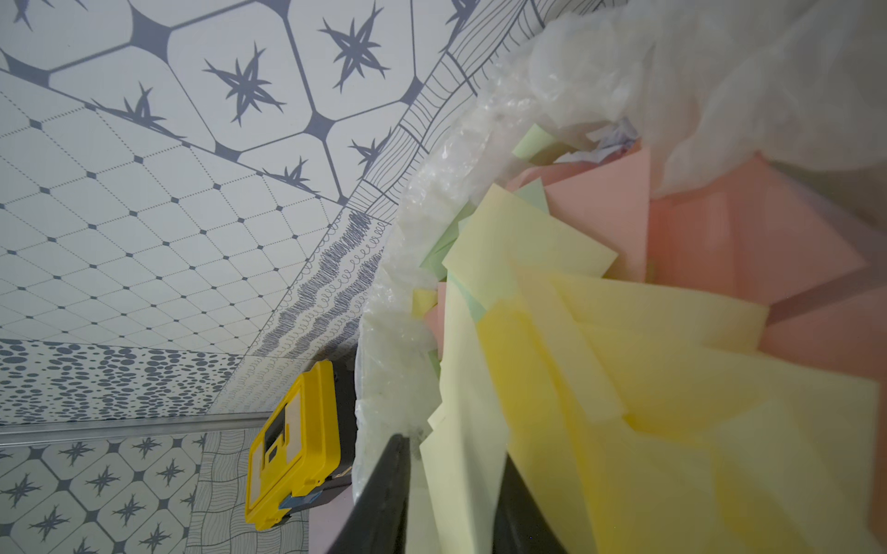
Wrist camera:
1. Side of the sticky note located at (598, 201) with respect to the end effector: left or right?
Confirmed: right.
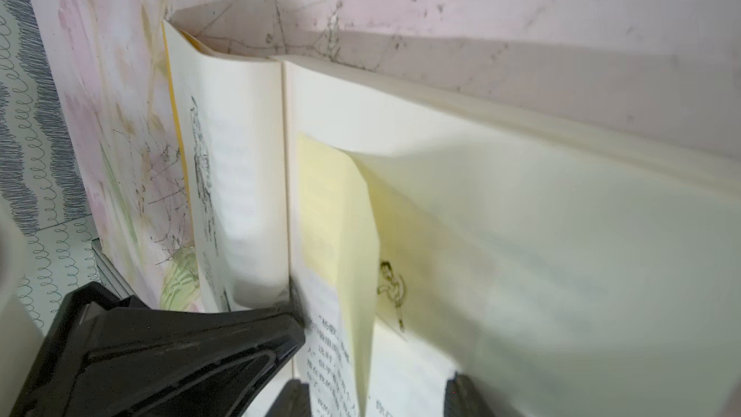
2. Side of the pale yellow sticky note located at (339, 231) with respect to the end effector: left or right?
Confirmed: left.
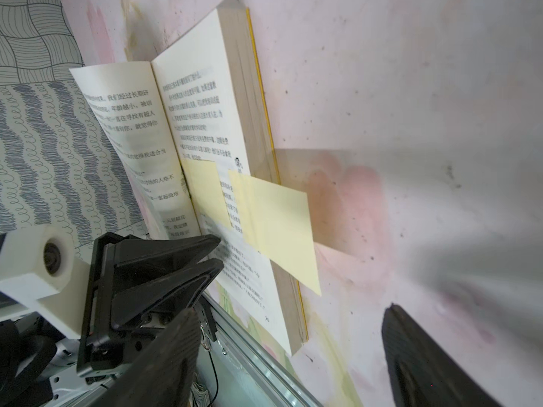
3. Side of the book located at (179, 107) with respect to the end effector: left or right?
Confirmed: left.
